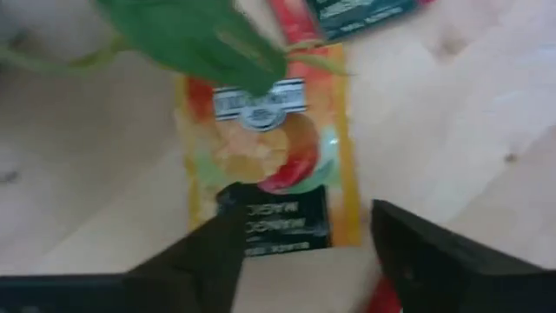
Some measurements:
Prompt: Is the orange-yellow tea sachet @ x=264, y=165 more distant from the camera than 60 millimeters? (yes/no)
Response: Yes.

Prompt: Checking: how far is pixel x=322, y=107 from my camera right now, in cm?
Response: The depth is 10.9 centimeters.

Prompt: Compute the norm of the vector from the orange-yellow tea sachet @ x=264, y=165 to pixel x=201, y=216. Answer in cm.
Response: My estimate is 3.0 centimeters.

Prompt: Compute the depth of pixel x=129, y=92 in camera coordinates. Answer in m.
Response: Somewhere near 0.108 meters.

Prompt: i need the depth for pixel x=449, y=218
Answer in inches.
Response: Looks like 4.3 inches.

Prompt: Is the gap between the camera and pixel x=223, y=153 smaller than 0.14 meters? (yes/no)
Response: Yes.

